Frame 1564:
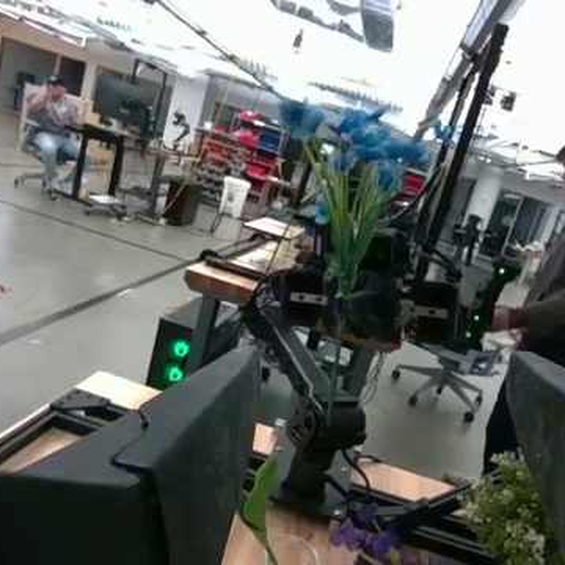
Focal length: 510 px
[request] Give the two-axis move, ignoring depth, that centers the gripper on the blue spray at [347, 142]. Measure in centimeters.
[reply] left 0.8, up 1.8
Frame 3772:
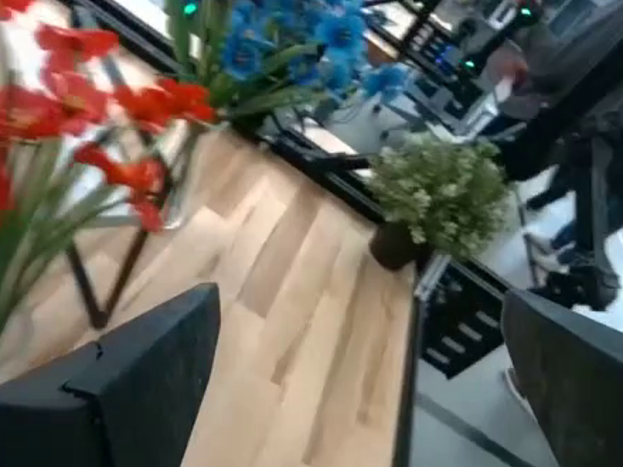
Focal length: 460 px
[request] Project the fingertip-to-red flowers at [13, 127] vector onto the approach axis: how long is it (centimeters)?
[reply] 9.3
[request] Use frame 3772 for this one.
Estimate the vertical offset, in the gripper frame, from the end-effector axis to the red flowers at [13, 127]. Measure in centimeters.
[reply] up 3.1
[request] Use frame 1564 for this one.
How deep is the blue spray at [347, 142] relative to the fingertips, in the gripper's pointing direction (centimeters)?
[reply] 43.3
